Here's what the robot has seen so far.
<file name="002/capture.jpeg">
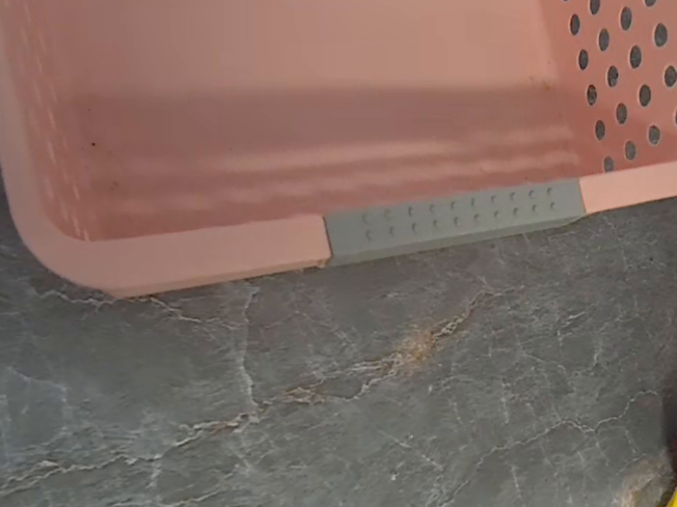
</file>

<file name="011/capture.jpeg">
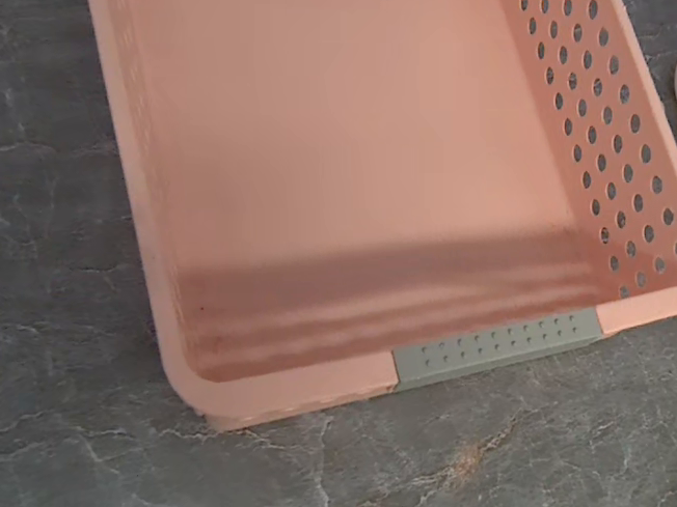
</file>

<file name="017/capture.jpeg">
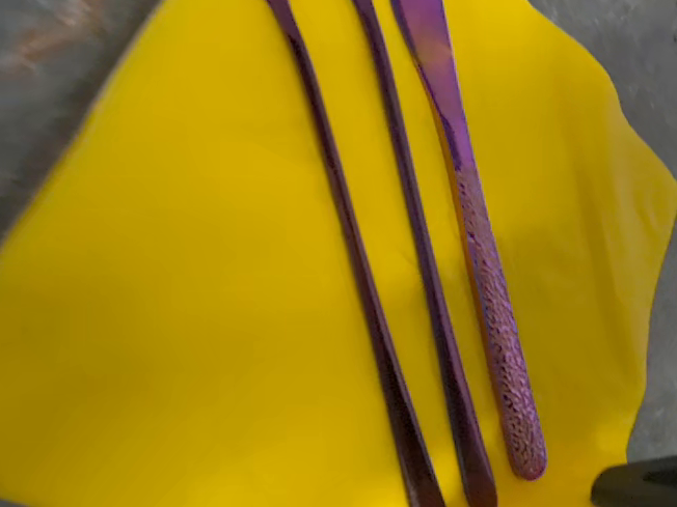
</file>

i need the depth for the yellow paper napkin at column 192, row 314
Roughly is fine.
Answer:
181 mm.
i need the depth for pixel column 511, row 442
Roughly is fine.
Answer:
224 mm.
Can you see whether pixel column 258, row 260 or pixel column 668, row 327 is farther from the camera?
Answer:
Pixel column 668, row 327.
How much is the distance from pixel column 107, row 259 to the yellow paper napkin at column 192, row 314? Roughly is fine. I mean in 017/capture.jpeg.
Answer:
21 mm.
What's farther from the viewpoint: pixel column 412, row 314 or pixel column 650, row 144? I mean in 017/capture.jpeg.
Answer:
Pixel column 650, row 144.
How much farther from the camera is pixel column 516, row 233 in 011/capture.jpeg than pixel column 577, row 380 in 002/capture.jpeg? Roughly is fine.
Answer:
66 mm.
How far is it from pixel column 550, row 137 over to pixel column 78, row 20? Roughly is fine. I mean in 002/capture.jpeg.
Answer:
180 mm.
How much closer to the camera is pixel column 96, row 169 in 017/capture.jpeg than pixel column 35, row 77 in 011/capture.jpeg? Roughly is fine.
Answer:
178 mm.
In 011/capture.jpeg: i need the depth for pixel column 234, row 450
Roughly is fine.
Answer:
297 mm.
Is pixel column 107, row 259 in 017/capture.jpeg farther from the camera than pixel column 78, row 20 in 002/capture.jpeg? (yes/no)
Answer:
No.
